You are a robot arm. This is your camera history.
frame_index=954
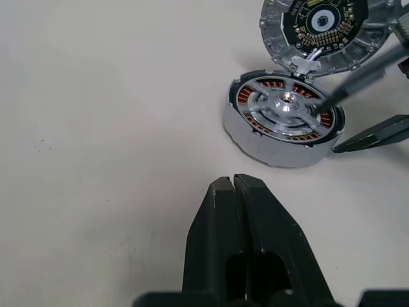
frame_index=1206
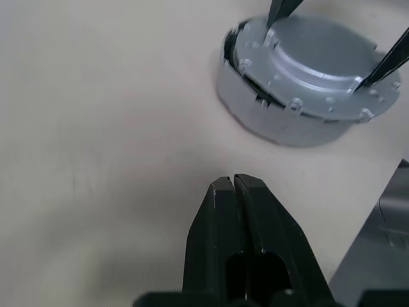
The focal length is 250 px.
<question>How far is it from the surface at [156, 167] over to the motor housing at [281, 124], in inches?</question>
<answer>2.6 inches</answer>
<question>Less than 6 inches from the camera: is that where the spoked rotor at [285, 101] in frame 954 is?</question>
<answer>no</answer>
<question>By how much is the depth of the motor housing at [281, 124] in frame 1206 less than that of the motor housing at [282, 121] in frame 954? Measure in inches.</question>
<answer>2.1 inches</answer>
